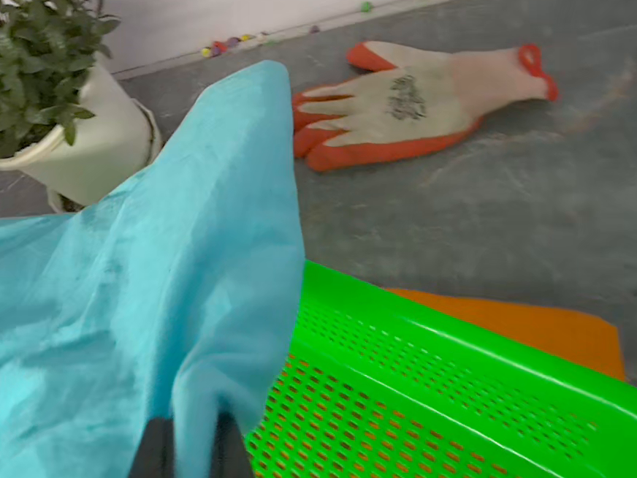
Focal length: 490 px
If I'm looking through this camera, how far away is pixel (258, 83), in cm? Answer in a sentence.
Measured from the camera, pixel (258, 83) is 14.6 cm away.
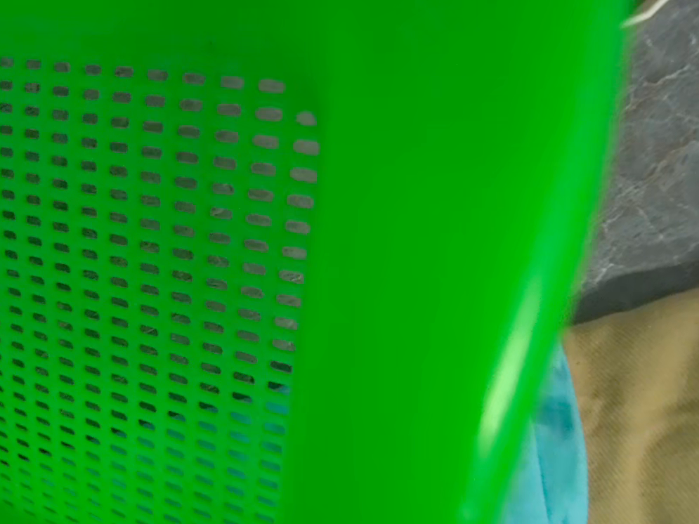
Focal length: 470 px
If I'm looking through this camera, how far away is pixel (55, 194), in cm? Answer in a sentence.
Measured from the camera, pixel (55, 194) is 13.8 cm away.
